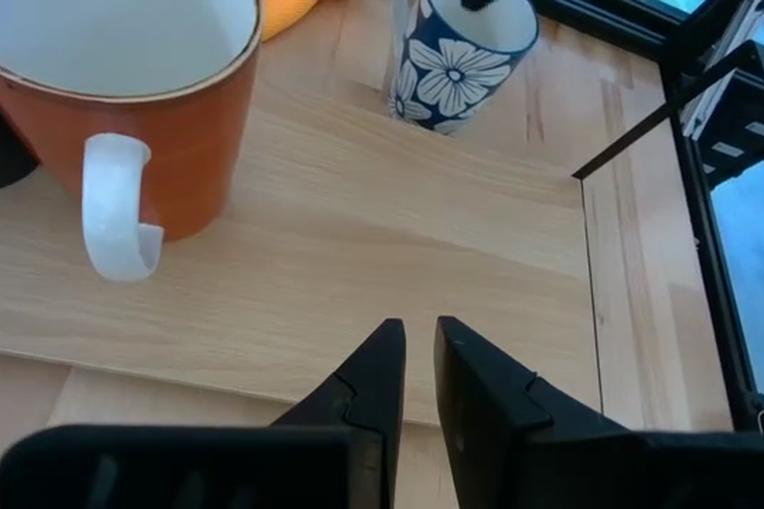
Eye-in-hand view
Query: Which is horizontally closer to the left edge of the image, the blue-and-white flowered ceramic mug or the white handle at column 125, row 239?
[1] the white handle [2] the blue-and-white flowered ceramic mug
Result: [1]
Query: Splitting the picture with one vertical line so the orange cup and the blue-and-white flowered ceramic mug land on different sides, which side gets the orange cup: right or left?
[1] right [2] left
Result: [2]
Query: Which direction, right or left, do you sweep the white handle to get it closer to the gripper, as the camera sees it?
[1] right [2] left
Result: [1]
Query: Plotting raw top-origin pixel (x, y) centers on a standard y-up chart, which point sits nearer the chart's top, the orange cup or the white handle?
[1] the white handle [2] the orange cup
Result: [1]
